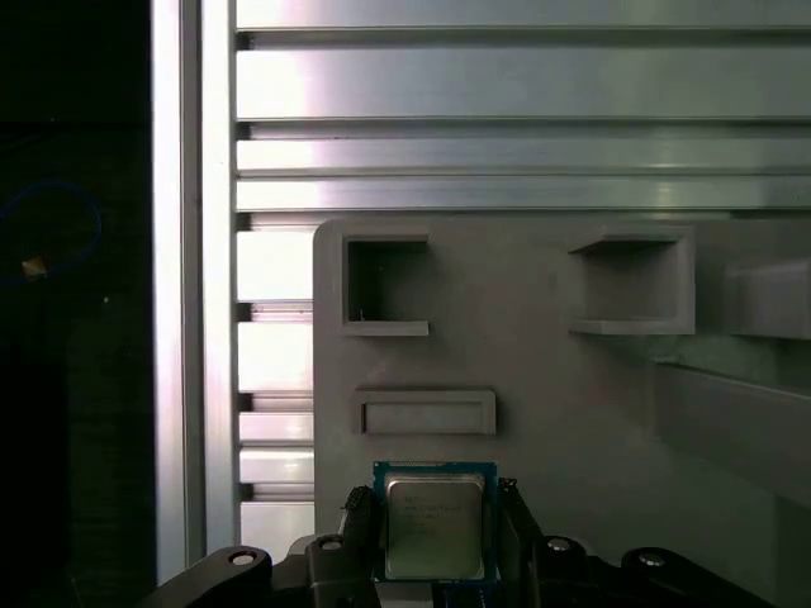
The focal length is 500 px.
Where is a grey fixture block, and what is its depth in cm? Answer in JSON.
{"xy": [387, 412], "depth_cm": 20.5}
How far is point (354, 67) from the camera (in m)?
0.220
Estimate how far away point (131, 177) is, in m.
1.102
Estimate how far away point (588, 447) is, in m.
0.214
